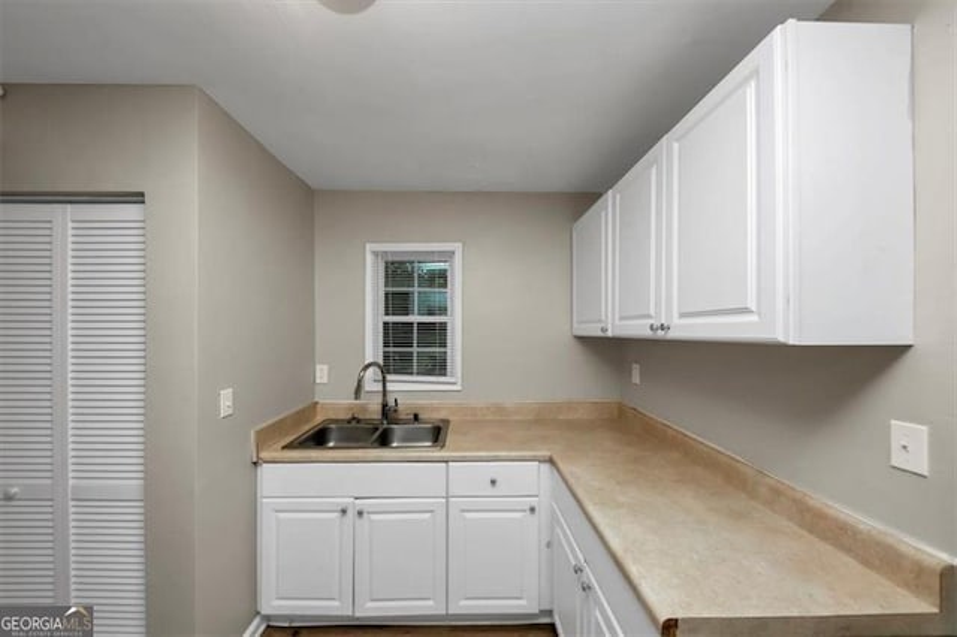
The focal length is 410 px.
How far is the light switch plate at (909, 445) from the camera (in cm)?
90.5
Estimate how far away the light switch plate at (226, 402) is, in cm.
164.9
